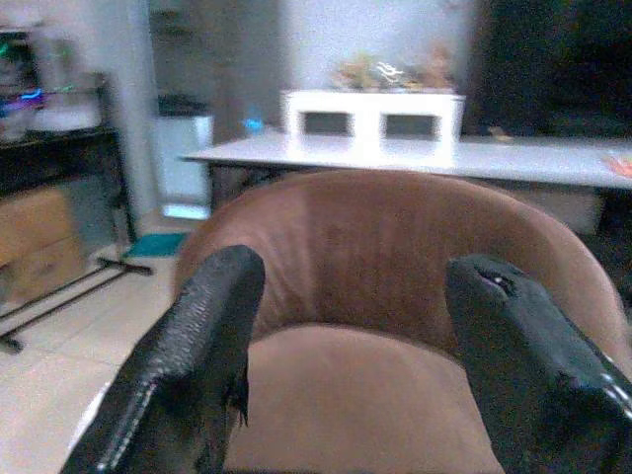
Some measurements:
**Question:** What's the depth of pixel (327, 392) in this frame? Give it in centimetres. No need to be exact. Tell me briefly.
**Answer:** Measured from the camera, pixel (327, 392) is 73 cm away.

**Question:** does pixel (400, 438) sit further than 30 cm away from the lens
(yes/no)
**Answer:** Yes.

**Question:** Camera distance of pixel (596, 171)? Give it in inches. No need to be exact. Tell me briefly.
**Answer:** The distance from the camera to pixel (596, 171) is 42 in.

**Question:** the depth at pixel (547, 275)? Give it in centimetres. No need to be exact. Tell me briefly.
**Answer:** Pixel (547, 275) appears at a camera distance of 69 cm.

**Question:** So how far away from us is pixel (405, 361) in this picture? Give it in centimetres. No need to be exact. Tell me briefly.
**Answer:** Pixel (405, 361) sits 84 cm from the camera.

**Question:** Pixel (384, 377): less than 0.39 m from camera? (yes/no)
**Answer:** No.

